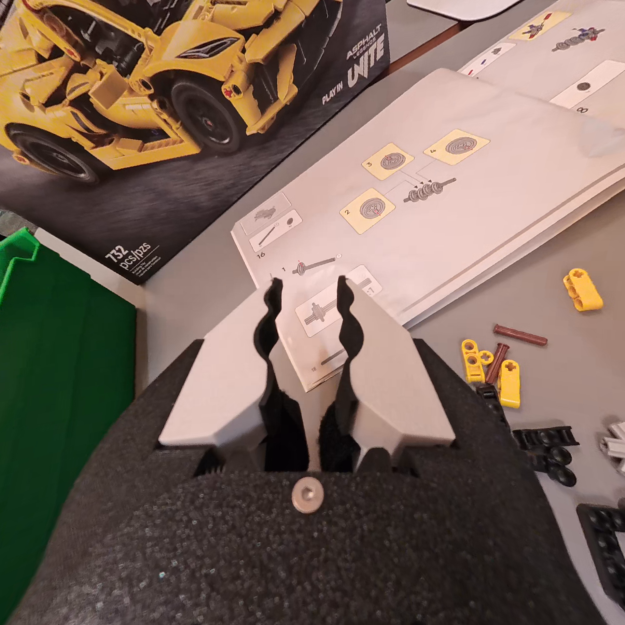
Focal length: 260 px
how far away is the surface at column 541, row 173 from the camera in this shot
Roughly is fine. About 17 centimeters.
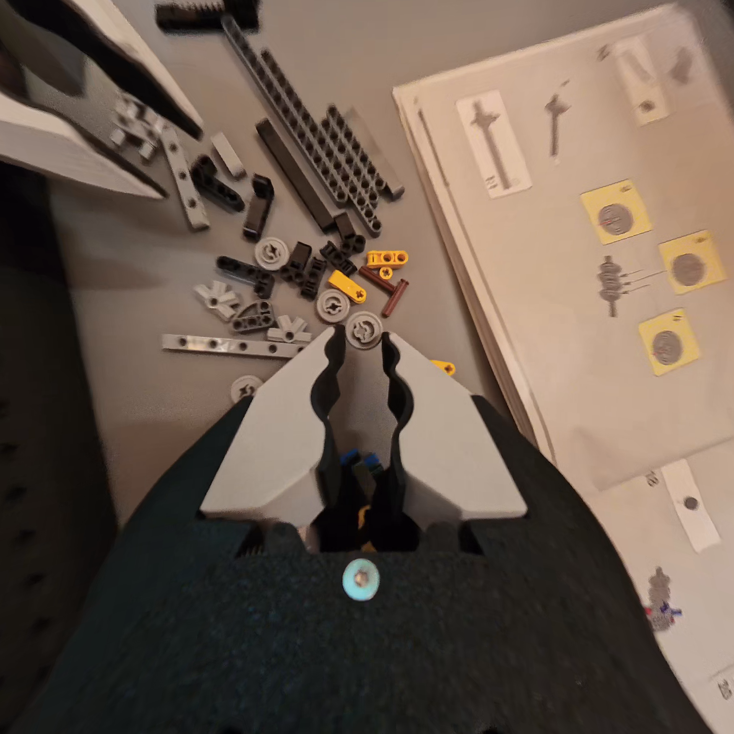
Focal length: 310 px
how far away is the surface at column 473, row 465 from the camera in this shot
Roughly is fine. About 7 centimeters.
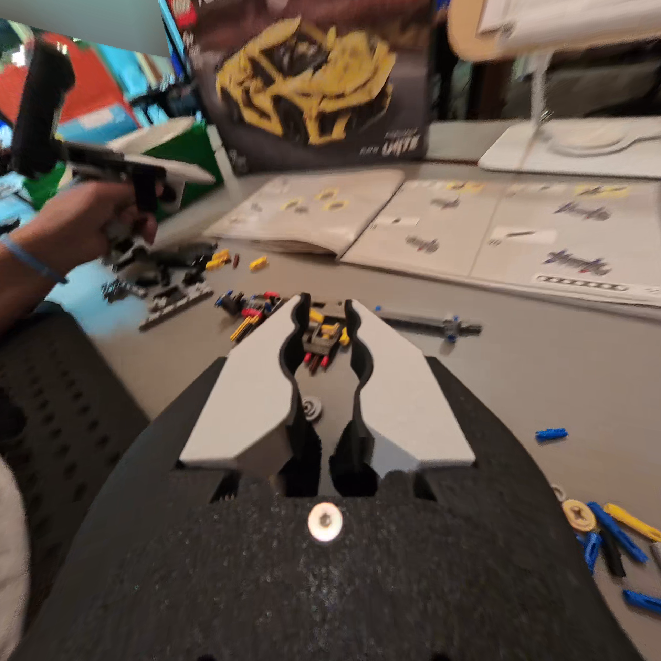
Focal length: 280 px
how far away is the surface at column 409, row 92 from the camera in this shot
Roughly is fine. About 39 centimeters.
